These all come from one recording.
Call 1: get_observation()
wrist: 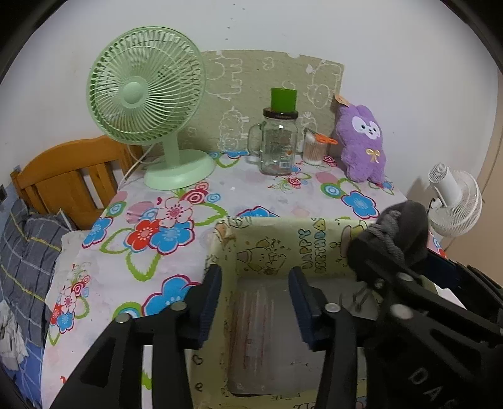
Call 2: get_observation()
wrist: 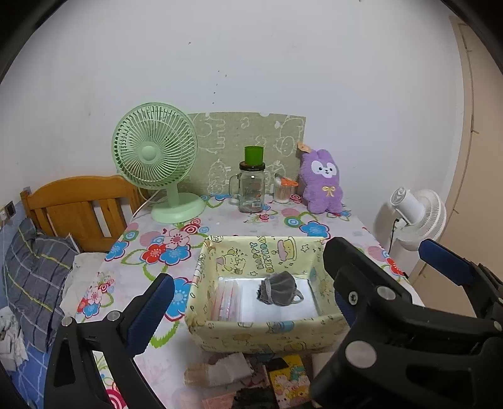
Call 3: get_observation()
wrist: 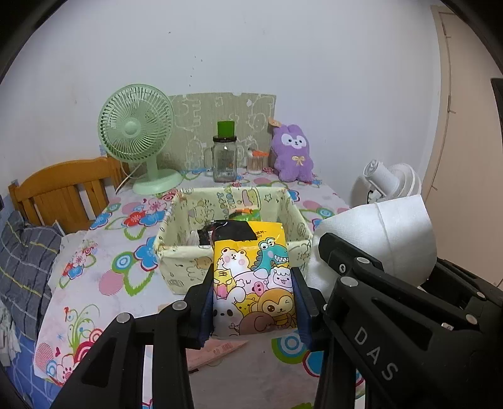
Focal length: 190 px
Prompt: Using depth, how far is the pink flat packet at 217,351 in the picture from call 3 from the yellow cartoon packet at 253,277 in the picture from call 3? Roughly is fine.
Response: They're about 16 centimeters apart.

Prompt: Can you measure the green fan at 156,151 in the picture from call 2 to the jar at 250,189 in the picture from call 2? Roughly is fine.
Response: Estimated: 26 centimeters.

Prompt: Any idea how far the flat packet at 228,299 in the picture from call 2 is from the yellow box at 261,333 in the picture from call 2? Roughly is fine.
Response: 13 centimeters or so.

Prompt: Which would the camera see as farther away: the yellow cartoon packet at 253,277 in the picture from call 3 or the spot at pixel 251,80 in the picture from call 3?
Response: The spot at pixel 251,80 in the picture from call 3 lies farther out.

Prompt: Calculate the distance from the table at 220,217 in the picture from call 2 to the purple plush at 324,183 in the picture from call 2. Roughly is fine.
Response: roughly 32 centimeters

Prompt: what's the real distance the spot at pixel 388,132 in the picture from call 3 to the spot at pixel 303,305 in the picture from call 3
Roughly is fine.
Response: About 103 centimeters, straight-line.

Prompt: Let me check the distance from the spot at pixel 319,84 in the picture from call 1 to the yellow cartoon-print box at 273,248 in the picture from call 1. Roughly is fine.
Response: Roughly 46 centimeters in a straight line.

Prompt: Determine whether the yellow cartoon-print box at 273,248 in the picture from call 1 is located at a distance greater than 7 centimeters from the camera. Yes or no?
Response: yes

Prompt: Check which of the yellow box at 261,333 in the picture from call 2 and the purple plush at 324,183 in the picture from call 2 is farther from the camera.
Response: Looks like the purple plush.

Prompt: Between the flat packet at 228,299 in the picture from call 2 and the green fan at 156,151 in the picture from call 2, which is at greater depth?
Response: The green fan.

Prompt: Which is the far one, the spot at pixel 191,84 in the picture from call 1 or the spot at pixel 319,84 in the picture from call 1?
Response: That would be the spot at pixel 319,84 in the picture from call 1.

